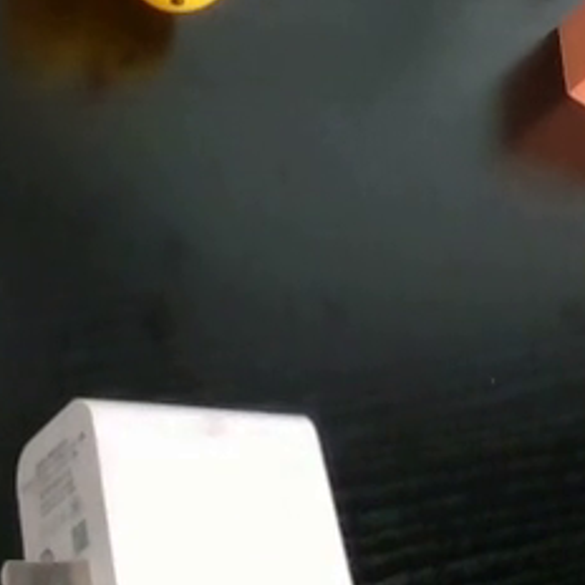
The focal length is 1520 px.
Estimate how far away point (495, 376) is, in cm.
39.5
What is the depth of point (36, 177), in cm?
33.9
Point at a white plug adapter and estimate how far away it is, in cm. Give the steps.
Pixel: (180, 543)
Edges: (21, 539), (344, 539)
Size in pixels = 344 − 21 = 323 px
True size ≈ 5.9 cm
Depth = focal length × true size ÷ size in pixels = 1520 × 5.9 ÷ 323 = 27.8 cm
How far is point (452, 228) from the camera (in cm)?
42.3
